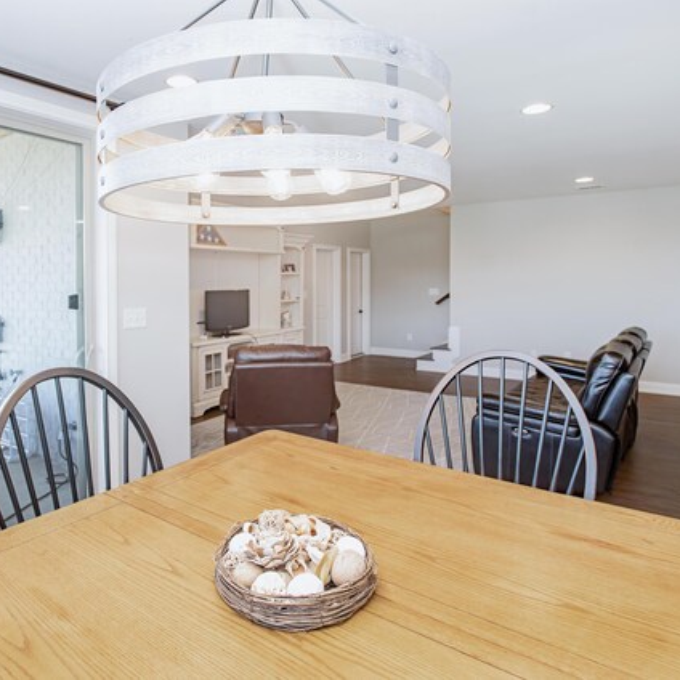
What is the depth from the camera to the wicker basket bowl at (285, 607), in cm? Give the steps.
Edge pixels: (213, 576), (377, 576)
Physical size across the line of sight ≈ 25.7 cm
Size in the image = 377 − 213 = 164 px
Focal length ≈ 530 px
Depth = focal length × physical size ÷ size in the image = 530 × 25.7 ÷ 164 = 83.1 cm
